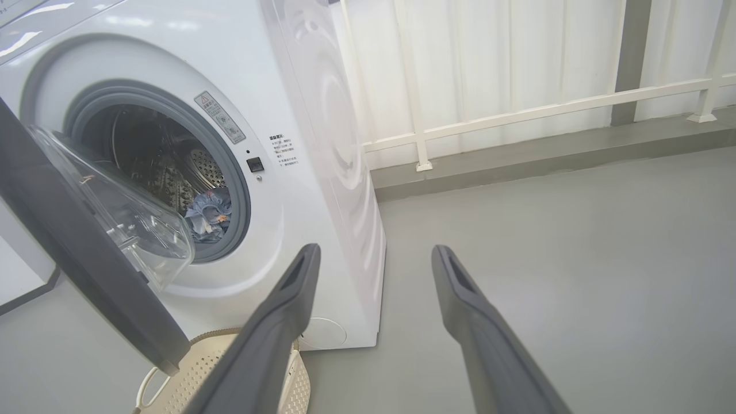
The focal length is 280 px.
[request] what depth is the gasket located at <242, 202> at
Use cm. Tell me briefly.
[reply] The gasket located at <242, 202> sits 48.4 centimeters from the camera.
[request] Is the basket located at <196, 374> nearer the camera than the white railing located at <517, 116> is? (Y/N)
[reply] Y
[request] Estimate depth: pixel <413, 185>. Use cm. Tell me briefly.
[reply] The range from the camera to pixel <413, 185> is 127.3 centimeters.
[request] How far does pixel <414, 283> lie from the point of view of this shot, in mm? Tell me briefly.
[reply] The distance from the camera to pixel <414, 283> is 809 millimeters.
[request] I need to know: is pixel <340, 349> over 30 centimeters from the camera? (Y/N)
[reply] Y
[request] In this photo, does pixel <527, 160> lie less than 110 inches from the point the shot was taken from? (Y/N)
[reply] Y
